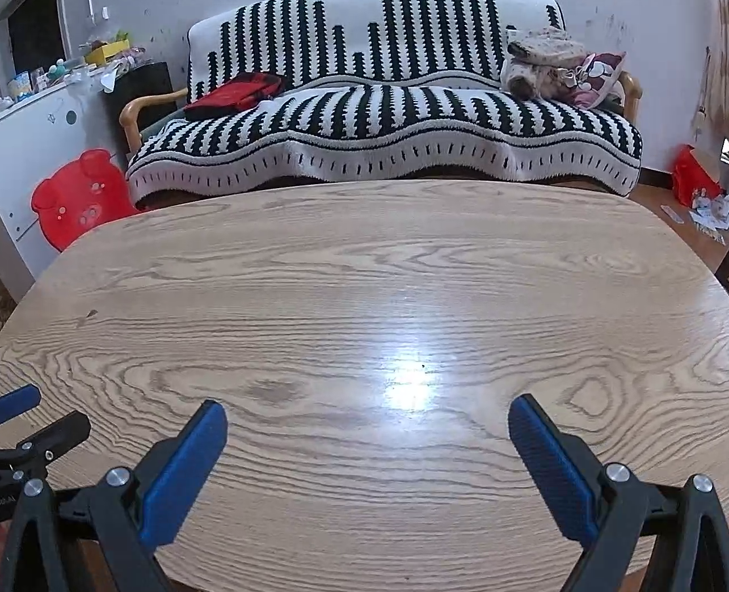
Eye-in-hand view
depth of the red pig-shaped stool: 0.789 meters
black-and-white striped cover position in the image: <385, 121>
the table at <368, 286> depth value: 0.350 meters
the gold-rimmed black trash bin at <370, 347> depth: not visible
